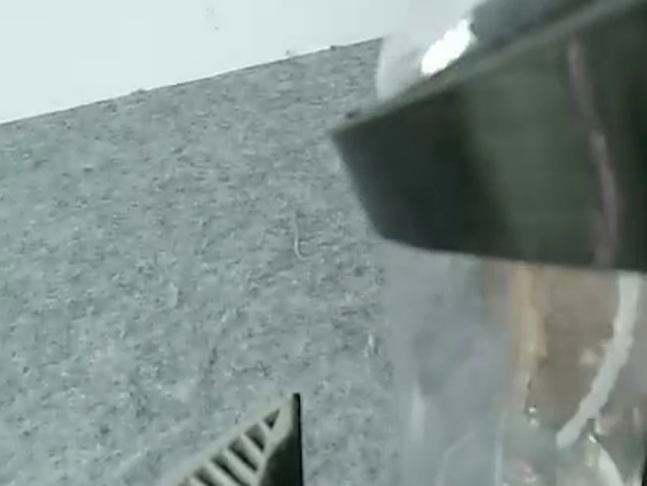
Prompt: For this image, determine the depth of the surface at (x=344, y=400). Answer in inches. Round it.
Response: Around 10 inches.

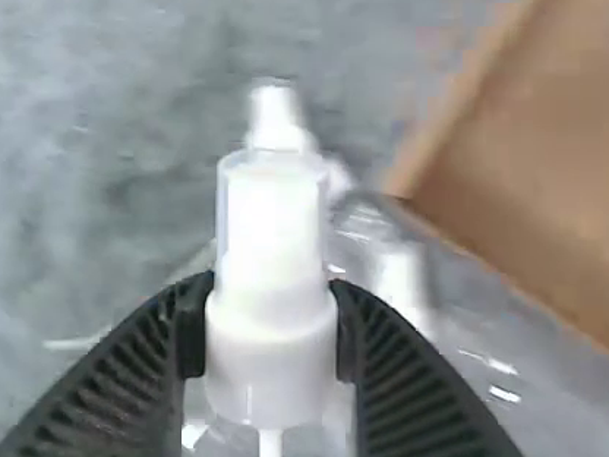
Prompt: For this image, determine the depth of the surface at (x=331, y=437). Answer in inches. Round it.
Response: Around 11 inches.

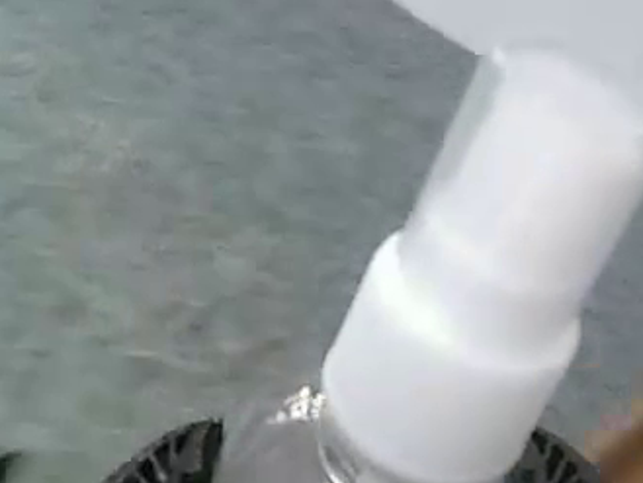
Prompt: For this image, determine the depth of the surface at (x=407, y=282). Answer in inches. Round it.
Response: Around 4 inches.

